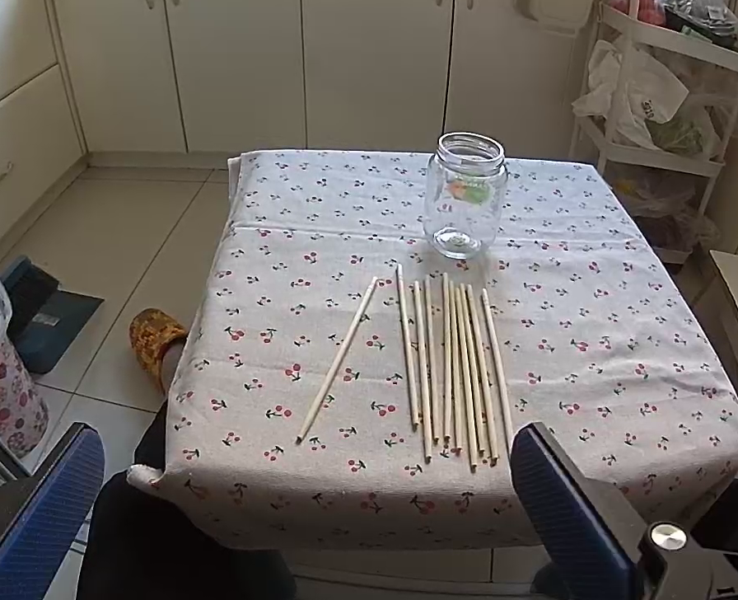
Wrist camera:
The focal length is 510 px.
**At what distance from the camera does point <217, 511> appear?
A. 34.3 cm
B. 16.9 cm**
A. 34.3 cm

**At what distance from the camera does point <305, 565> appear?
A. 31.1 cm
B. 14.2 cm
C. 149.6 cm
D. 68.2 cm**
D. 68.2 cm

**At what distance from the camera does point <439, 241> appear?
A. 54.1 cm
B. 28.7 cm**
A. 54.1 cm

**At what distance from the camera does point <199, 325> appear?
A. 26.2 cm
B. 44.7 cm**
B. 44.7 cm

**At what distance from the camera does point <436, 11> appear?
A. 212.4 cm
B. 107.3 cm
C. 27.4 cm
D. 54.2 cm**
B. 107.3 cm

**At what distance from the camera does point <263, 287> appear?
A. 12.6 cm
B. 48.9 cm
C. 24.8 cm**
B. 48.9 cm

